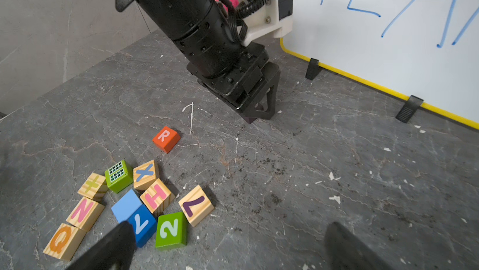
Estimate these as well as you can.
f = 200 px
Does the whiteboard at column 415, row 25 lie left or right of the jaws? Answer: Going by the photo, right.
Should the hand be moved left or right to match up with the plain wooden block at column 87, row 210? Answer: Looks like left.
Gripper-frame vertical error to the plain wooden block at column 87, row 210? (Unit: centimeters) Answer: It's 11.8 centimeters down in the gripper's frame.
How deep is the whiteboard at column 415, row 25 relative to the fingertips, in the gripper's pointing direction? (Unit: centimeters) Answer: Looks like 19.0 centimeters.
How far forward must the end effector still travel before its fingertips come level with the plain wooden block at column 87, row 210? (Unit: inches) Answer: The plain wooden block at column 87, row 210 is 4.2 inches ahead.
